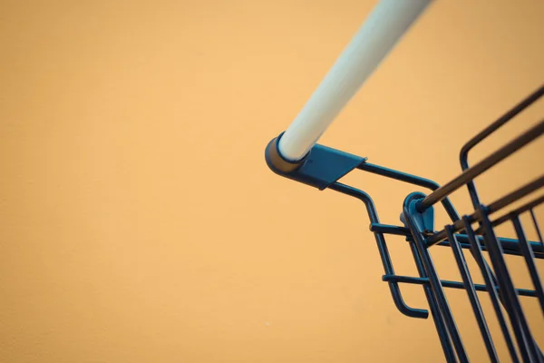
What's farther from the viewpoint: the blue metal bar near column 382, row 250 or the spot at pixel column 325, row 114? The blue metal bar near column 382, row 250.
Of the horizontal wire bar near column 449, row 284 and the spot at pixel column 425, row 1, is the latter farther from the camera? Nope.
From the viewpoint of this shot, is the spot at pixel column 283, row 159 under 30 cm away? Nope.
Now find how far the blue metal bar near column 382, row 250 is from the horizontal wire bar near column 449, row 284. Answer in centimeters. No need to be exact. 9 cm.
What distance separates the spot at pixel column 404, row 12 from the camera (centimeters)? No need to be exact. 57 cm.
